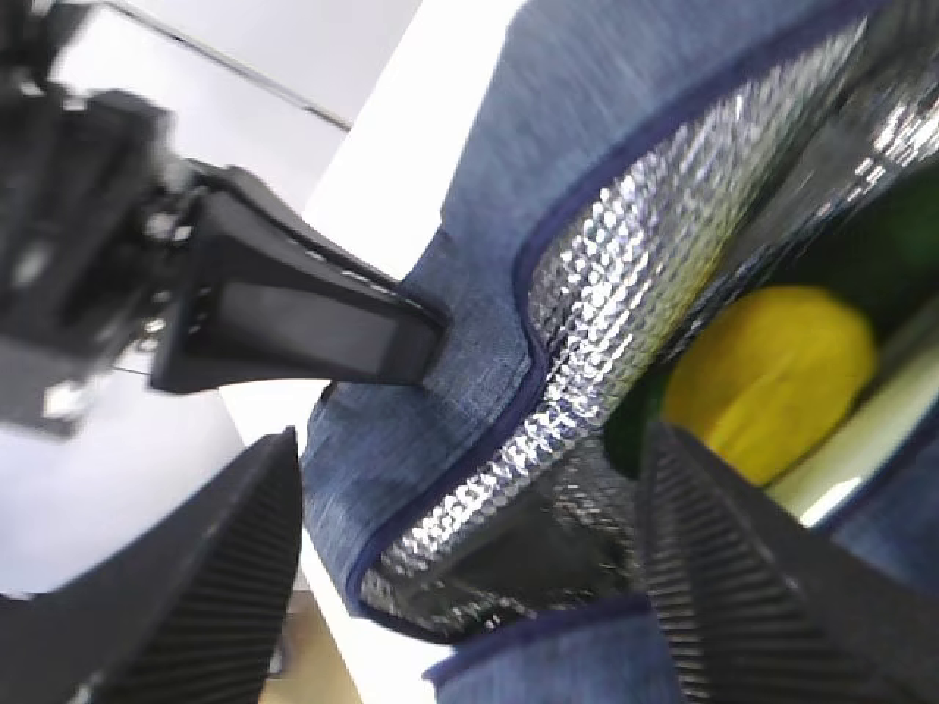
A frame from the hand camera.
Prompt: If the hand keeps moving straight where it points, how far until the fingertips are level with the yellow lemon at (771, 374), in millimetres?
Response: 56

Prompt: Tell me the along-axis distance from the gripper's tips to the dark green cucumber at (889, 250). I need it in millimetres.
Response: 101

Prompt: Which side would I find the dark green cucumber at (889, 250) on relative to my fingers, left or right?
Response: right

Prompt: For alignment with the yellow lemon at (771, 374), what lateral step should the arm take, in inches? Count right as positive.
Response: +3.0

